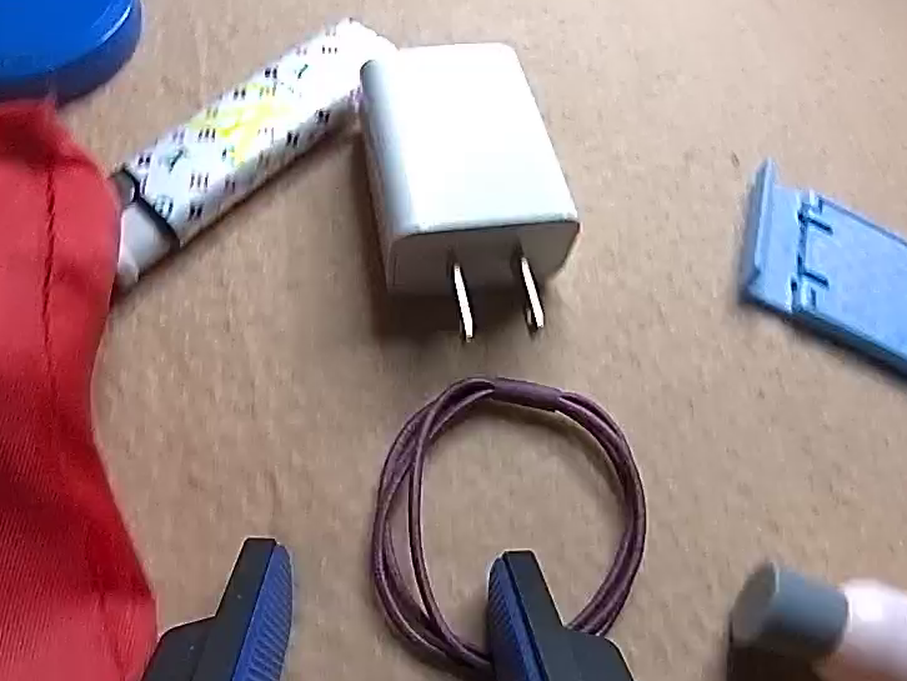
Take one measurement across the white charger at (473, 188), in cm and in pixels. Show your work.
Real size ≈ 3.5 cm
Edge pixels: (375, 203), (564, 175)
Size in pixels = sqrt((564 - 375)^2 + (203 - 175)^2) = 191 px
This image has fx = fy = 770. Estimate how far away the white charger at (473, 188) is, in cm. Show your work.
Distance = focal length * real size / size in pixels = 770 * 3.5 / 191 = 14.1 cm
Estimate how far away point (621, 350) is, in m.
0.15
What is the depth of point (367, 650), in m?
0.12
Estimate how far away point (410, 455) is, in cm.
13.5
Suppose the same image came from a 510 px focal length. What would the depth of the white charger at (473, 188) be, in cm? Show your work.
Distance = focal length * real size / size in pixels = 510 * 3.5 / 191 = 9.3 cm
